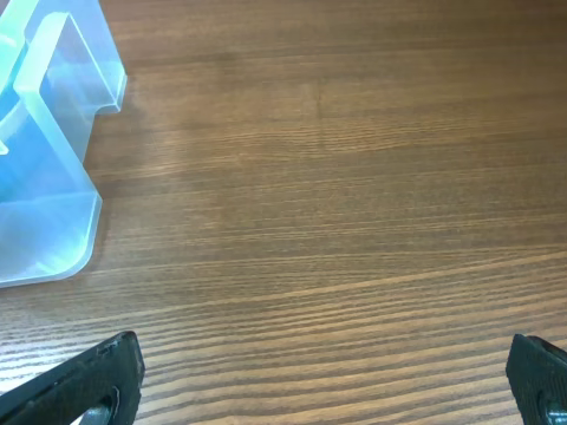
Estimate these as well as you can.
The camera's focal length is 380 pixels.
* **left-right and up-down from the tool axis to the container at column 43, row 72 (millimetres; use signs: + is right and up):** (-179, 52)
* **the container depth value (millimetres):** 232
